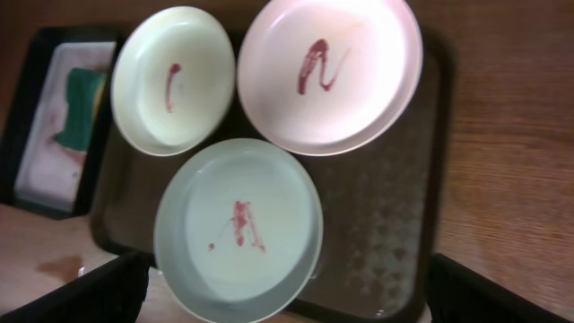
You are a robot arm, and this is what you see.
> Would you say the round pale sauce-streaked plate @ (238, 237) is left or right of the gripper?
left
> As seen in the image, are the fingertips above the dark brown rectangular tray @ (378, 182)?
no
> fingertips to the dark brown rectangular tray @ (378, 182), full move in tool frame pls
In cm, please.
right: 9.1 centimeters, down: 6.7 centimeters, forward: 17.9 centimeters
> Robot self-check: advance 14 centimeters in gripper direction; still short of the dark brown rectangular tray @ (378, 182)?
yes
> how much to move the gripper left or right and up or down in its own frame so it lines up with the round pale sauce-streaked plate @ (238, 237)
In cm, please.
left: 5.0 centimeters, down: 13.2 centimeters
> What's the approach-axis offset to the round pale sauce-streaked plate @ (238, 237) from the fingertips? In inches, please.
6.9 inches
